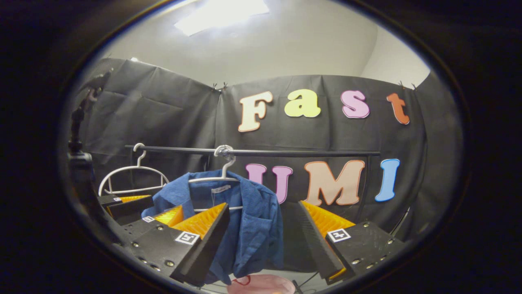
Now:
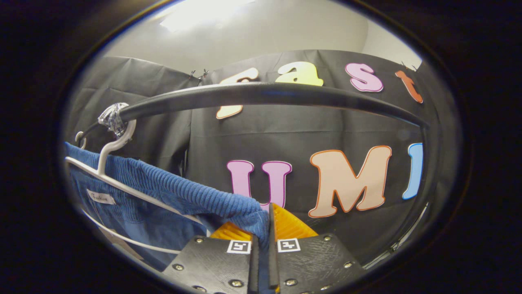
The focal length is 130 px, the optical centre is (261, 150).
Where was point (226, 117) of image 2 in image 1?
[247, 131]
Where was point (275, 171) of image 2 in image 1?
[281, 173]
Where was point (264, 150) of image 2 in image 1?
[274, 158]
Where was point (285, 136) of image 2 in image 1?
[289, 150]
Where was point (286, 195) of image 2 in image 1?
[287, 190]
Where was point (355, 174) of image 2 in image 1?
[335, 179]
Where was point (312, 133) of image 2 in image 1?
[307, 149]
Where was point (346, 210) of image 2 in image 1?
[328, 203]
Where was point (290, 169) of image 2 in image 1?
[291, 172]
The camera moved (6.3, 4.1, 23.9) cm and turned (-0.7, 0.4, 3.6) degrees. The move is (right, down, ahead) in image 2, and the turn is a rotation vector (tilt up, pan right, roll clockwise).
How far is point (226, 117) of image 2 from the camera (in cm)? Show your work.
Same point in image 1: (247, 131)
Lens distortion: too large to triangulate
Estimated depth: about 61.9 cm
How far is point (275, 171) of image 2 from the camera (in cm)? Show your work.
Same point in image 1: (281, 173)
Lens distortion: small
Without the rotation = (281, 173) rotated by (0.7, -0.4, -3.6) degrees = (281, 170)
Parallax in x = 281 - 275 = 6 px, too small to triangulate
Estimated depth: about 49.4 cm
